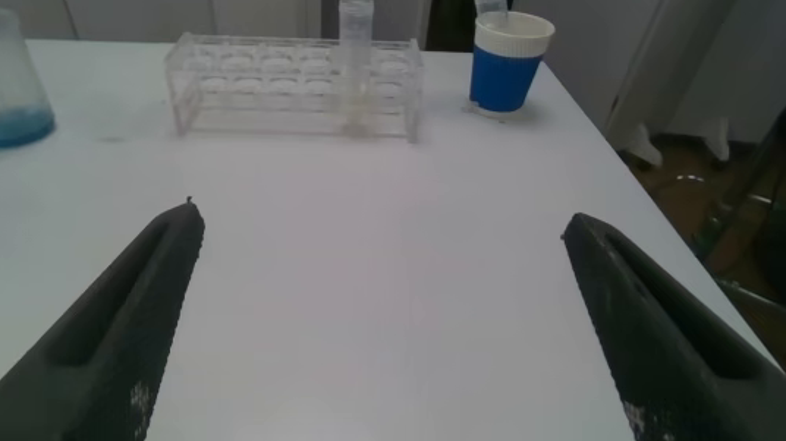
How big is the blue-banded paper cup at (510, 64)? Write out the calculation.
Actual size ≈ 10.4 cm
Endpoints: (507, 112), (515, 12)
Size in the image = √((515 − 507)² + (112 − 12)²) = 100 px
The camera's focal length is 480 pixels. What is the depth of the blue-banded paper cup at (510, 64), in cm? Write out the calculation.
Depth = focal length × actual size / size in the image = 480 × 10.4 / 100 = 49.9 cm
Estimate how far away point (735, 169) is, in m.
1.724
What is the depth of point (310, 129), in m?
0.478
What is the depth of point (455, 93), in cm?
55.8
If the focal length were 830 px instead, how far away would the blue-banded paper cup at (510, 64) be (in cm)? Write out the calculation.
Depth = focal length × actual size / size in the image = 830 × 10.4 / 100 = 86.3 cm
